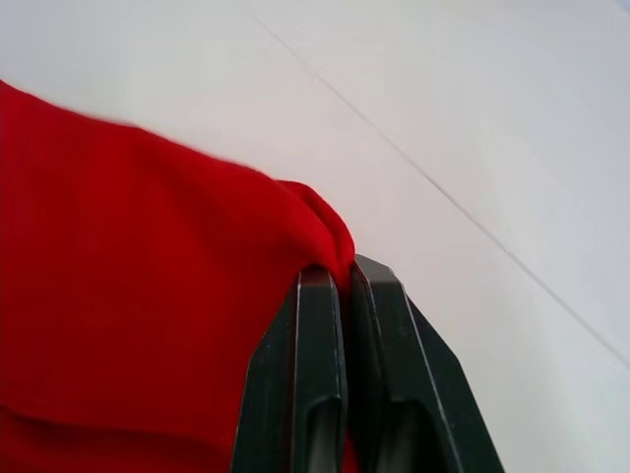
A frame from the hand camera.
Question: is the spot at (x=299, y=314) further away than 2 inches from cam
Answer: yes

Question: Ranking the spot at (x=261, y=381) and the spot at (x=495, y=282) by distance from the camera, which comes out farther?
Answer: It would be the spot at (x=495, y=282).

Question: distance the spot at (x=299, y=314) and the spot at (x=261, y=381)
Answer: Roughly 0.5 inches.

Question: Find the depth of the spot at (x=414, y=320).
Answer: Estimated at 2.6 inches.

Question: What's the depth to the spot at (x=325, y=327)?
Answer: I'd estimate 2.5 inches.

